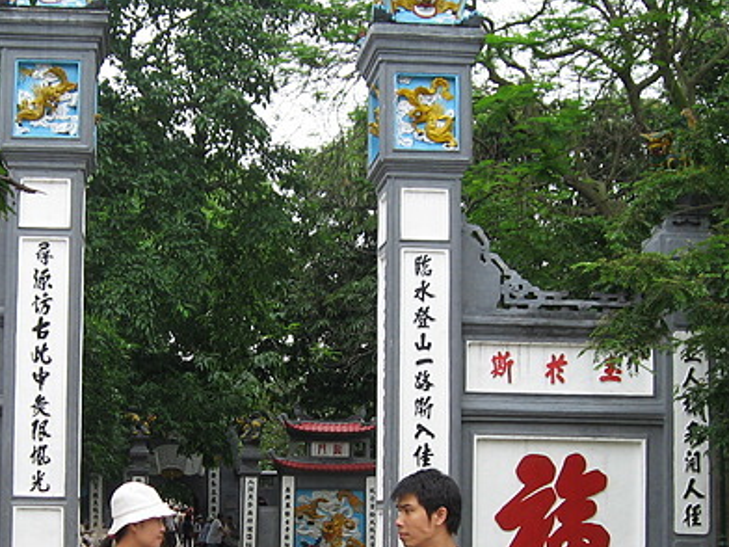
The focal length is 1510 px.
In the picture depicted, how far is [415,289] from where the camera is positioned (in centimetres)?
1284

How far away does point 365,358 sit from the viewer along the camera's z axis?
2743 centimetres

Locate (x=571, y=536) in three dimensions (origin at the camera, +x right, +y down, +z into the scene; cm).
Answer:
(176, 224, 1297)

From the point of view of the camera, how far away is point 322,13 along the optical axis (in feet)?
65.5

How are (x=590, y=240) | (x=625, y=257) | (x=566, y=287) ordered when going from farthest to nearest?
(x=590, y=240)
(x=566, y=287)
(x=625, y=257)

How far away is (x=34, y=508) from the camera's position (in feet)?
39.9

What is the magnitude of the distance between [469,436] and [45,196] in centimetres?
411

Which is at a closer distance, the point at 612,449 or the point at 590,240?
the point at 612,449

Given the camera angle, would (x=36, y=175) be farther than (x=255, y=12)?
No

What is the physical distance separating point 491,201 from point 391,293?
14.8 feet

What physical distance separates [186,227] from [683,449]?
789 centimetres

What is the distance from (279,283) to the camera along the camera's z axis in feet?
75.7

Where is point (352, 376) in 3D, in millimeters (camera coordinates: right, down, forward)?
(-224, 1900, 27798)

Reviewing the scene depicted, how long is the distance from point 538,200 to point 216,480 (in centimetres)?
1974

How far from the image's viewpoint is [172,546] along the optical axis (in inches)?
1243

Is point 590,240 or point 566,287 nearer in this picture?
point 566,287

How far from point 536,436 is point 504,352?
2.49ft

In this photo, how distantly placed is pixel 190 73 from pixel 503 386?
837 cm

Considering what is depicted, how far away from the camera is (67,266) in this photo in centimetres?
1249

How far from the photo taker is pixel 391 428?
12.7 metres

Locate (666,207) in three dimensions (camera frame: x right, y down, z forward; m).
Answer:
(2.73, -0.60, 13.97)

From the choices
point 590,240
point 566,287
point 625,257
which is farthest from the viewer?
point 590,240

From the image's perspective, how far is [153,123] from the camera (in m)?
19.5
